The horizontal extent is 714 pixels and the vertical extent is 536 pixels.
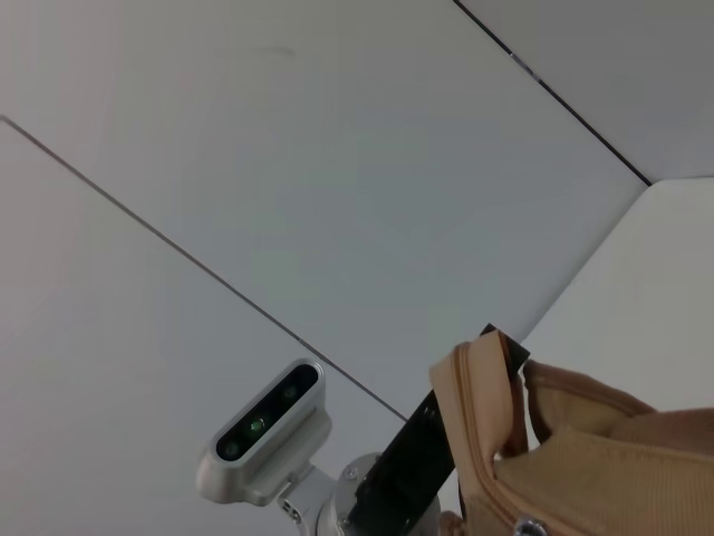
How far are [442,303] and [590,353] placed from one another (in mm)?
186

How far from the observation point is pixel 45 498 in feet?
2.471

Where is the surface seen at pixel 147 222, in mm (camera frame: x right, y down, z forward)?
(-234, -51, 733)

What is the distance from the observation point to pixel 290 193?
75.4 cm

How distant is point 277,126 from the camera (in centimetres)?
74.2

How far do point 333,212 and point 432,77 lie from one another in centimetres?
18.9

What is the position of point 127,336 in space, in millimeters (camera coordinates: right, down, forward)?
(-259, 73, 745)

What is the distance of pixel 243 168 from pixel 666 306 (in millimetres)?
451

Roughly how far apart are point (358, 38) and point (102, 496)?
58.3cm

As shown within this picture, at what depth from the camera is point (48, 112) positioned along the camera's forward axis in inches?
27.61

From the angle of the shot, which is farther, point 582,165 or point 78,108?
point 582,165

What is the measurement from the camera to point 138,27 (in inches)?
27.75

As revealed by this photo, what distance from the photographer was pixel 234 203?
2.444 ft

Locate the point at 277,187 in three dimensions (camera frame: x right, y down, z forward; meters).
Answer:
(-0.097, -0.092, 0.750)

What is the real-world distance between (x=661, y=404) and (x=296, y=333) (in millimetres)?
393

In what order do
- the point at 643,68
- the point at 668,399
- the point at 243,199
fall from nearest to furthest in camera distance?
the point at 668,399, the point at 643,68, the point at 243,199

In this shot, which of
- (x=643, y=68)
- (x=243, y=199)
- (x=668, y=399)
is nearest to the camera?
(x=668, y=399)

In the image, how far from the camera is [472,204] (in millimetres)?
792

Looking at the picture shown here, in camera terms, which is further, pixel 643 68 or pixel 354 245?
pixel 354 245

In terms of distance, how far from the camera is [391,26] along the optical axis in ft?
2.455

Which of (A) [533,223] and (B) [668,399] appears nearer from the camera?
(B) [668,399]

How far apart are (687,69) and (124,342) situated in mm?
626

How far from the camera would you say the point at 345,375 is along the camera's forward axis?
0.796 meters
